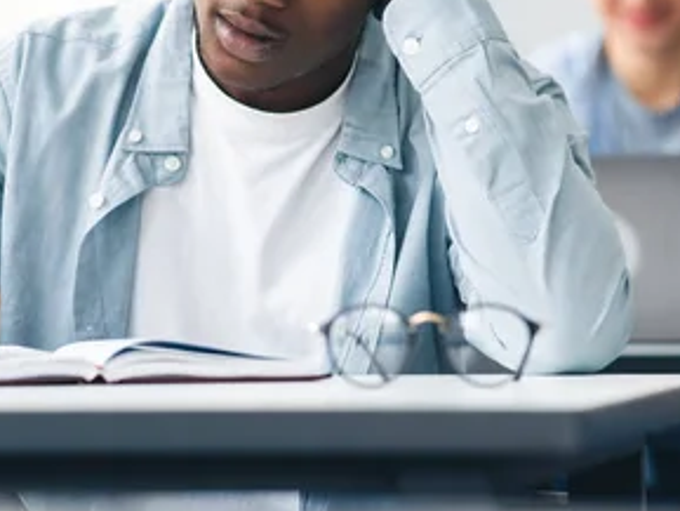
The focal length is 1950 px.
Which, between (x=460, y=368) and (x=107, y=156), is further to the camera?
(x=107, y=156)

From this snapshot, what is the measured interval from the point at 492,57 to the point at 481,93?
33mm

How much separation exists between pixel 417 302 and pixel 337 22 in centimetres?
26

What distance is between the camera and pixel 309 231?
1.79 m

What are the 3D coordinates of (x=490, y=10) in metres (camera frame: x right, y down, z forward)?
(0.12, -0.20, 1.60)

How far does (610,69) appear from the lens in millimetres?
3488

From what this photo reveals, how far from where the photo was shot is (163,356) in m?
1.34

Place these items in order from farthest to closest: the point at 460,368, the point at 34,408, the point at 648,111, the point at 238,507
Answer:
1. the point at 648,111
2. the point at 238,507
3. the point at 460,368
4. the point at 34,408

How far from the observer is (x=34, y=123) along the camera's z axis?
1.77 m

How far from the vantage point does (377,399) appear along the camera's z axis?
1.10 meters

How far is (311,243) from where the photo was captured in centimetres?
179

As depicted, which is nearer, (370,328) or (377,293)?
(370,328)

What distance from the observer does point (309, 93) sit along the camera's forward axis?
72.1 inches

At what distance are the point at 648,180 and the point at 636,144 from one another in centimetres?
103

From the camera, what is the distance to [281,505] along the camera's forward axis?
1.65 meters

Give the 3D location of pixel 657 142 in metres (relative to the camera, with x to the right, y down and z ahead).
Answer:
(0.55, -0.20, 3.43)

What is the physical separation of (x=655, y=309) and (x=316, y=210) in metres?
0.81

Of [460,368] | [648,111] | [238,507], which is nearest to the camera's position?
[460,368]

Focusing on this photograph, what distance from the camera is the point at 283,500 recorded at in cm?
165

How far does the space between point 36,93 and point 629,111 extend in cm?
184

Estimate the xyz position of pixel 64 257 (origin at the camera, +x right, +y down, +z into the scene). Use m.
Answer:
(-0.25, 0.00, 1.73)

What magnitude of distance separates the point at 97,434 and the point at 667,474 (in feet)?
7.14

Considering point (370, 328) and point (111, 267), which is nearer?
point (370, 328)
